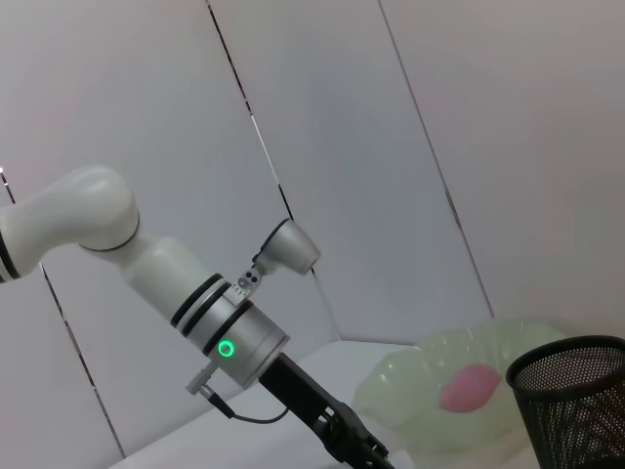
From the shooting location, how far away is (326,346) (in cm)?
106.1

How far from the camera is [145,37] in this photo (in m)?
0.96

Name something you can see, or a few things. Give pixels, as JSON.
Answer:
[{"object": "plate", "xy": [440, 377]}]

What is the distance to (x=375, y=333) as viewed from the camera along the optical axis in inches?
38.08

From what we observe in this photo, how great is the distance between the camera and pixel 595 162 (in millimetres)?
539

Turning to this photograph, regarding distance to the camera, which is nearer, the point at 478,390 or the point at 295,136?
the point at 478,390

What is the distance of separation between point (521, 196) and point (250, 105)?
552mm

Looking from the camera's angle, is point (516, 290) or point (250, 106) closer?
point (516, 290)

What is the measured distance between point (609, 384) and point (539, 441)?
6.5 cm

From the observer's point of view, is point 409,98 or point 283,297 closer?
point 409,98

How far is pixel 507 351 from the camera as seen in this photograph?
0.65m

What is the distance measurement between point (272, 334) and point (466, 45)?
0.36m

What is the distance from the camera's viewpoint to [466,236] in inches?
27.95

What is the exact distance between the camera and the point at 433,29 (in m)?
0.64

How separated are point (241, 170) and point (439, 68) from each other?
45.9 cm

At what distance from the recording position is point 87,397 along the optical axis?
2.955 feet

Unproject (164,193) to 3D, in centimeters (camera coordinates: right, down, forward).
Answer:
(-24.9, -6.8, 95.7)

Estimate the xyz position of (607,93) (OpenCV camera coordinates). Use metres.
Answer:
(0.245, -0.121, 0.506)
